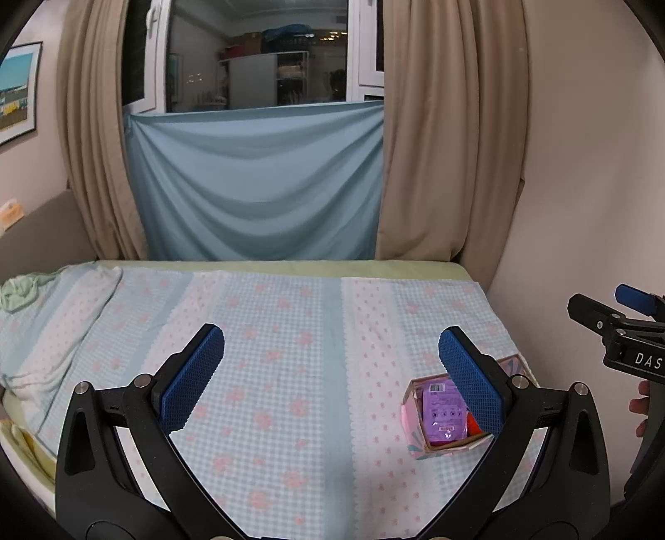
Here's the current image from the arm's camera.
**As seen in the photo, which lies farther from the camera: the spot at (368, 273) or the spot at (308, 351)?**
the spot at (368, 273)

**Does the gap between the lens and the spot at (221, 322) exceed 40 cm? Reply YES or NO.**
YES

**Is the distance from the camera to the spot at (457, 398) smaller than the distance from the camera to the spot at (281, 466)? Reply YES or NO.**
NO

**Measure how far the spot at (221, 322) and the spot at (457, 398) are from each other.**
approximately 67.5 cm

**Tell me the distance between the camera and the spot at (169, 266).**
approximately 96.5 cm

**Can you tell how far the spot at (538, 168) is from the camera?**
approximately 67.5 cm

**Based on this photo, what's the distance between the spot at (368, 273) and the spot at (538, 168)?**
approximately 78.8 cm

